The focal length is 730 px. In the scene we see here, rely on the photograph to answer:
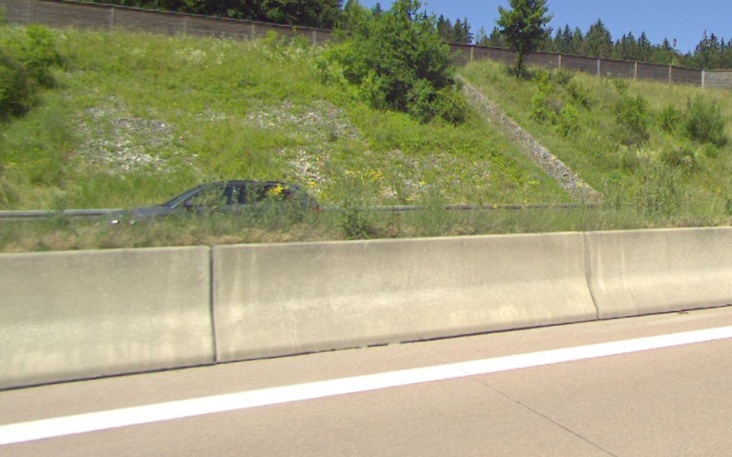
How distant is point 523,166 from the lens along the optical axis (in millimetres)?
35043

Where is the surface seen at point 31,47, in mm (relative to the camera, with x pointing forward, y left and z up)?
(34030, 14170, 7608)

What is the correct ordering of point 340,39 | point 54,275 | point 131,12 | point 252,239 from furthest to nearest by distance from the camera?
point 131,12, point 340,39, point 252,239, point 54,275

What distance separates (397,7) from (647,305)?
36.1 m

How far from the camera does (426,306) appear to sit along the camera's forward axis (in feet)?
20.8

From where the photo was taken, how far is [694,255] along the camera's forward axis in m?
7.53

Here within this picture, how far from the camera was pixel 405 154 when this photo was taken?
3473 centimetres

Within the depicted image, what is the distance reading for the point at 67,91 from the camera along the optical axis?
34738 mm

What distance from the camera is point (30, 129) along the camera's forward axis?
2979cm

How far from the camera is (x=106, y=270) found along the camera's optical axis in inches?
220

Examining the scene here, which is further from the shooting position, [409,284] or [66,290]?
[409,284]

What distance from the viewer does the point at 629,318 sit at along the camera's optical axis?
6.74 meters

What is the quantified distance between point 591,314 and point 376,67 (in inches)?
1399

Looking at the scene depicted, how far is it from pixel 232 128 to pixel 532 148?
16297 mm

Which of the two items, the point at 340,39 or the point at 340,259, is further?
the point at 340,39

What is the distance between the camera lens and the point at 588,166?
37465 millimetres

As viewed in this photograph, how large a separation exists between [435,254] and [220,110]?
30.8m

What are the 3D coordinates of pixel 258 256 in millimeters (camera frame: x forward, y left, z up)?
(5941, 803, -197)

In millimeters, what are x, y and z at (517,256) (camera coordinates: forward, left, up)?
(6777, -1428, -267)

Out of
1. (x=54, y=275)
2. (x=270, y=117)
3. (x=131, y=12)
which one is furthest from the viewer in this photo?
(x=131, y=12)

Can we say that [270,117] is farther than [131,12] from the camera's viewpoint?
No

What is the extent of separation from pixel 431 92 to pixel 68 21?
20.3 metres

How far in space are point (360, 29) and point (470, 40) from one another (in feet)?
42.6
